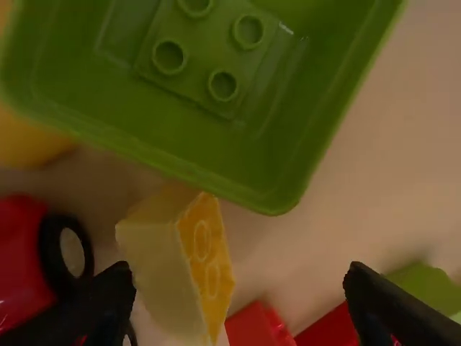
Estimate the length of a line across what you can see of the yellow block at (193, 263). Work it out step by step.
Actual size ≈ 3.3 cm
Edges: (133, 277), (228, 256)
Size in pixels = √((228 − 133)² + (277 − 256)²) = 97 px
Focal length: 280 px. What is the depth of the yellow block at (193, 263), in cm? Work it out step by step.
Depth = focal length × actual size / size in pixels = 280 × 3.3 / 97 = 9.5 cm
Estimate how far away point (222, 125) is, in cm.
8.6
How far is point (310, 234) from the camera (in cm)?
13.0
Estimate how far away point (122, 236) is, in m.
0.076
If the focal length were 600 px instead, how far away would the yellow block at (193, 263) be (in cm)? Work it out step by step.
Depth = focal length × actual size / size in pixels = 600 × 3.3 / 97 = 20.4 cm
